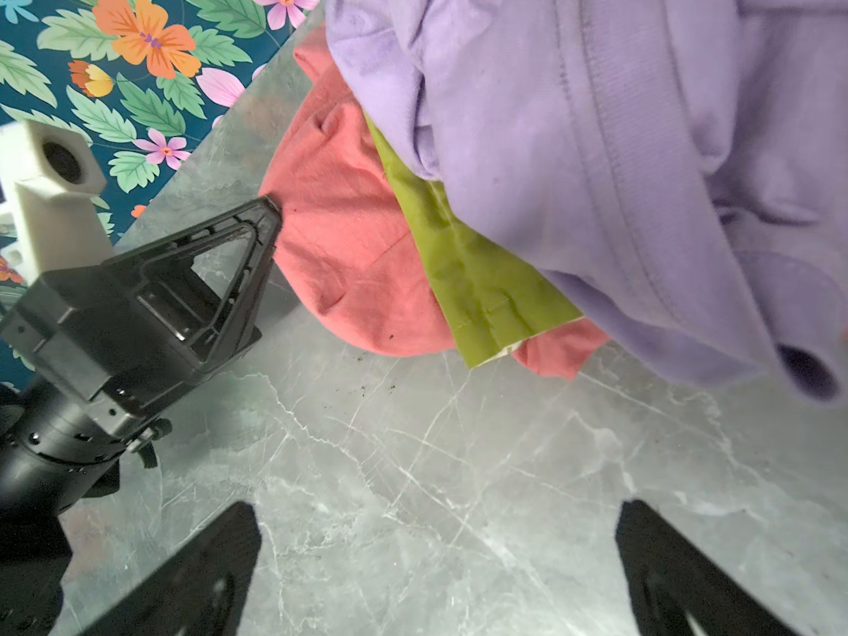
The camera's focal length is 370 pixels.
In the photo, the lilac cloth at [689, 144] appears, relative to the olive-green garment at [501, 305], more to the right.
Sliding the lilac cloth at [689, 144] over to the olive-green garment at [501, 305] would move it in the image in this vertical direction: down.
Pushing the lilac cloth at [689, 144] to the olive-green garment at [501, 305] moves it, in depth from the camera, farther
